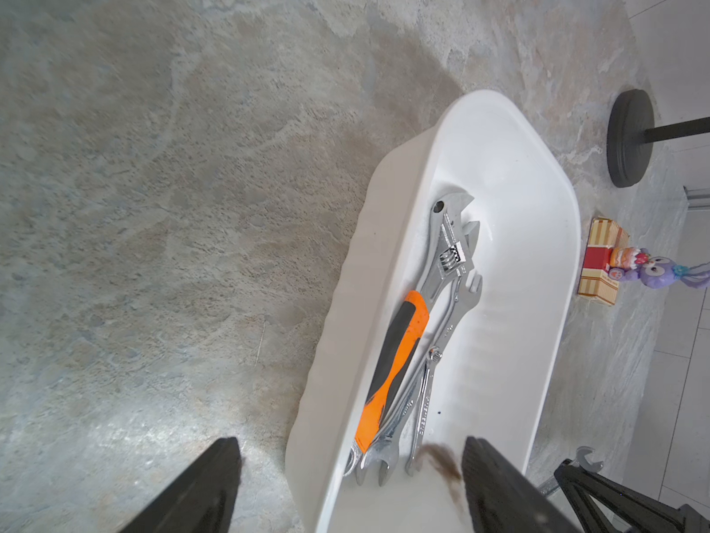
### Say whether the spot at pixel <644, 160> is located less than 80 cm from the camera that shot this. Return a boolean.
True

### As seen in the photo, which lies farther from the camera: the spot at pixel <672, 352> or the spot at pixel <261, 47>?
The spot at pixel <672, 352>.

### what depth is the spot at pixel <482, 504> at
7.7 cm.

### Now determine: the spot at pixel <626, 212> or the spot at pixel <250, 359>, which is farther from the camera?
The spot at pixel <626, 212>.

### depth of the spot at pixel <133, 328>
12.9 cm.

